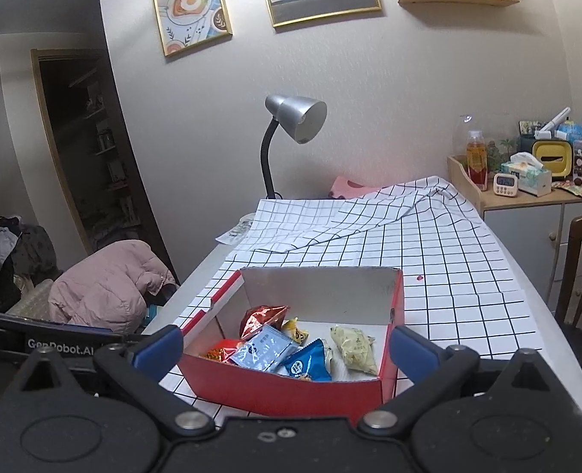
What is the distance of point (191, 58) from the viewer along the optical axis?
105.8cm

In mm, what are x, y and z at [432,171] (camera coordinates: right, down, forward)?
(508, -238, 1061)

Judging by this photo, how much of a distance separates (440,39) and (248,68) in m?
0.696

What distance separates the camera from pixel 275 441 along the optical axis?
5.0 cm

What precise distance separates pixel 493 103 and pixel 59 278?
1744 millimetres

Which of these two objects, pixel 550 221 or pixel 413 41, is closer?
pixel 550 221

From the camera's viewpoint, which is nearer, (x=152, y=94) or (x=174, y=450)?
(x=174, y=450)

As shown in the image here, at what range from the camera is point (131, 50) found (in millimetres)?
1072

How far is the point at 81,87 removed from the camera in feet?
8.695

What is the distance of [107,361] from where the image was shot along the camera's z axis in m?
0.073

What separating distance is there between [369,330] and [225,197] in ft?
3.051

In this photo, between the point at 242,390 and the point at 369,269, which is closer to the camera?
the point at 242,390

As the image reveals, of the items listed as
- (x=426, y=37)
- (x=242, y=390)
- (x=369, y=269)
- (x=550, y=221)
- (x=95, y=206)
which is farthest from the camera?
(x=95, y=206)

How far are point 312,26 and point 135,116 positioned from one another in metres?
0.815

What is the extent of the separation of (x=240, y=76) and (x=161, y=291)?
89.2 centimetres

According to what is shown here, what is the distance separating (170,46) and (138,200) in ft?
6.669

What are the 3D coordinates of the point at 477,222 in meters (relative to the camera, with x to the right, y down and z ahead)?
(0.477, -0.041, 0.722)

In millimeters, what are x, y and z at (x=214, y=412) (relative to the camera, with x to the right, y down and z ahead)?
(-109, 247, 393)

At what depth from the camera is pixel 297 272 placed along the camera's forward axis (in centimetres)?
51.4

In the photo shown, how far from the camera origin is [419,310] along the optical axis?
503 millimetres

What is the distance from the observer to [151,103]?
116.4 cm

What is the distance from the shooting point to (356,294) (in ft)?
1.596

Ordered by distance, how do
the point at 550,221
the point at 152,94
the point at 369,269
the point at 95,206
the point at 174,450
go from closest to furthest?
the point at 174,450 → the point at 369,269 → the point at 550,221 → the point at 152,94 → the point at 95,206
